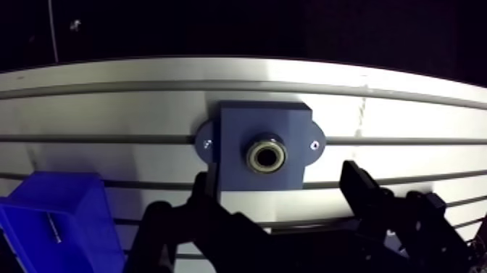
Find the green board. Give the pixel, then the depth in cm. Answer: I can't find the green board in this picture.
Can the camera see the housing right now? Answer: Yes
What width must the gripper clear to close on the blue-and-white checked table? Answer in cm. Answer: There isn't a blue-and-white checked table in this view.
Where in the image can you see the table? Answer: <109, 109>
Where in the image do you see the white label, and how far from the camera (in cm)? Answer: I can't see the white label here.
